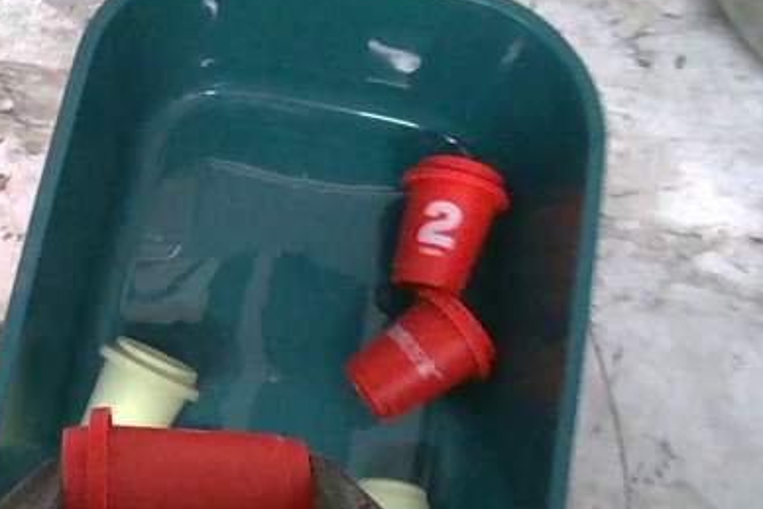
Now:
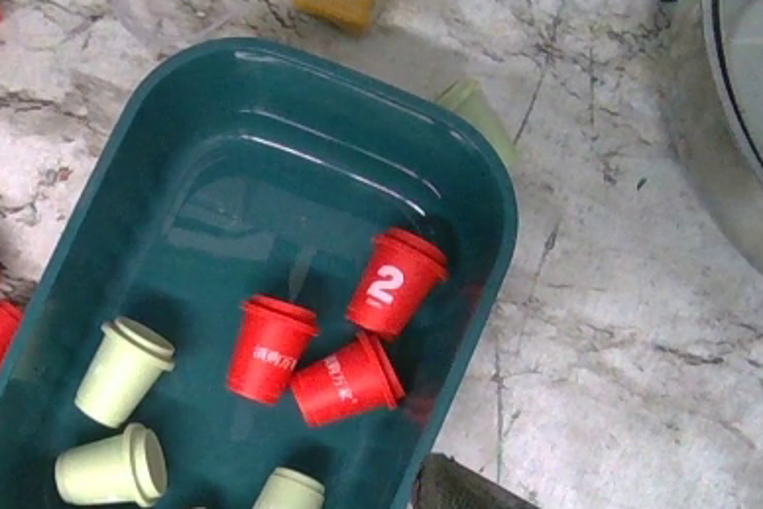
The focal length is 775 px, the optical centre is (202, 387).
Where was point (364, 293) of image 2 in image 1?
[414, 243]
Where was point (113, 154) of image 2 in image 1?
[71, 122]
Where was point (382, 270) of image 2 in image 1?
[430, 208]
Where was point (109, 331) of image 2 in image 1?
[111, 354]
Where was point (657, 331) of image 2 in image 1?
[748, 221]
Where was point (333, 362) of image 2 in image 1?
[401, 334]
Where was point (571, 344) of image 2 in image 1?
[656, 258]
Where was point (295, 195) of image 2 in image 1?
[292, 150]
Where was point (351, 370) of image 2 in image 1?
[427, 338]
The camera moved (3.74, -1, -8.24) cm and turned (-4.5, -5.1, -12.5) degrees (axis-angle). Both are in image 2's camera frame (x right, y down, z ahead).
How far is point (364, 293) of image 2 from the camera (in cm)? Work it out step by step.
Same point in image 1: (414, 243)
Lens distortion: small
With the camera's turn undone = (414, 243) rotated by (4.5, 5.1, 12.5) degrees = (528, 234)
Disparity in x = 528 - 364 = 164 px
Pixels from centre = 528 - 202 = 326 px
Depth = (focal length * move right - pixels from centre * move ahead) / disparity = (775 * 3.74 - 326 * (-8.24)) / 164 = (2898.5 - (-2686.24)) / 164 = 5584.74 / 164 = 34.1 cm
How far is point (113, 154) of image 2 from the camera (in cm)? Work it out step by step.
Same point in image 1: (71, 122)
Lens distortion: small
With the camera's turn undone = (71, 122) rotated by (4.5, 5.1, 12.5) degrees = (206, 39)
Disparity in y = 39 - 154 = -115 px
Pixels from centre = 39 - 387 = -348 px
Depth = (focal length * move down - pixels from centre * move ahead) / disparity = (775 * (-1) - (-348) * (-8.24)) / (-115) = (-775 - 2867.52) / (-115) = -3642.52 / (-115) = 31.7 cm
